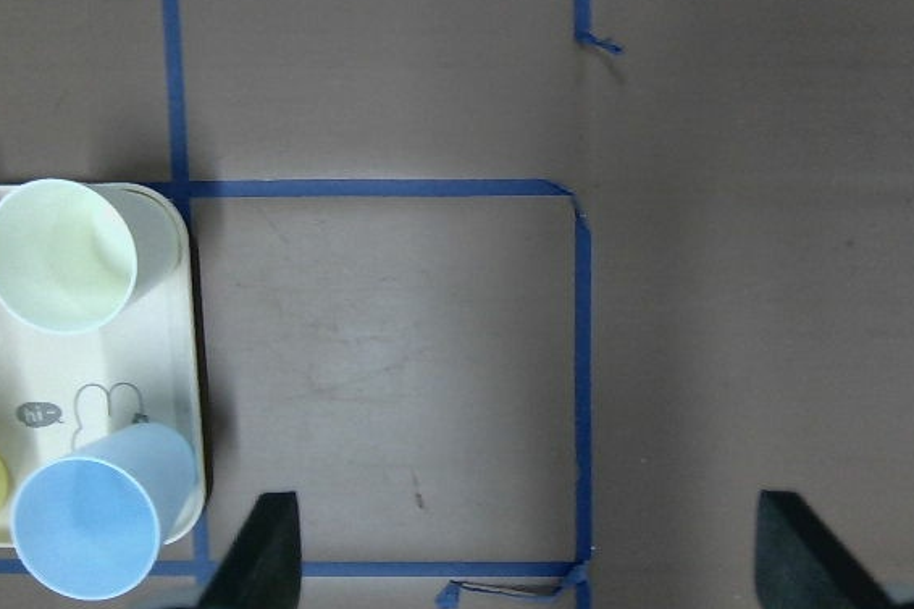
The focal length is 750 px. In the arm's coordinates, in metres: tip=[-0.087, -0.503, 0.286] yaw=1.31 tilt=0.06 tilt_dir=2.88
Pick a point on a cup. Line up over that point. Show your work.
Cup: pixel (94, 516)
Spot straight below the gripper: (501, 305)
Gap right in the image ~ -0.241 m
Gap up in the image ~ -0.115 m
Image right, in the arm's axes = (cos(yaw), sin(yaw)) = (cos(1.31), sin(1.31)) = (0.258, 0.966)
Image up, in the arm's axes = (-sin(yaw), cos(yaw)) = (-0.966, 0.258)
Move = gap right * image right + gap up * image up = -0.241 * (0.258, 0.966) + (-0.115) * (-0.966, 0.258) = (0.049, -0.262) m
Target = tip + move = (-0.087, -0.503) + (0.049, -0.262) = (-0.038, -0.765) m
Length of the move = sqrt(0.049**2 + (-0.262)**2) = 0.267 m
Lined up before the move (within 0.02 m)? 0.267 >= 0.02, so no
